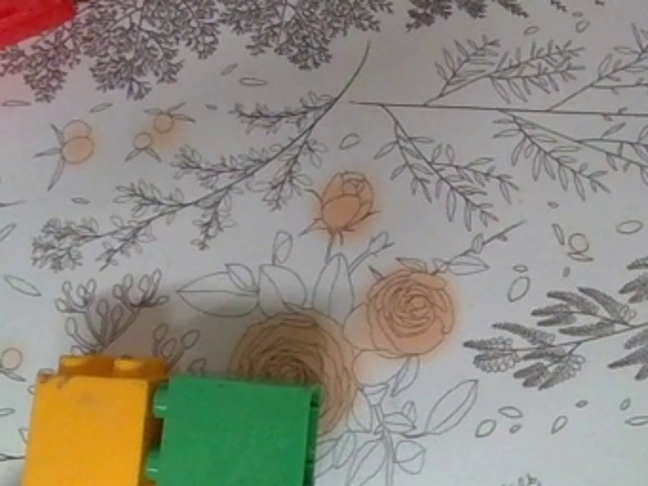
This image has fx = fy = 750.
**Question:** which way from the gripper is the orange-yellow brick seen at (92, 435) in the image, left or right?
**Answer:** left

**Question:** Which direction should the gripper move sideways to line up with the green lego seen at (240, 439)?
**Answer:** left

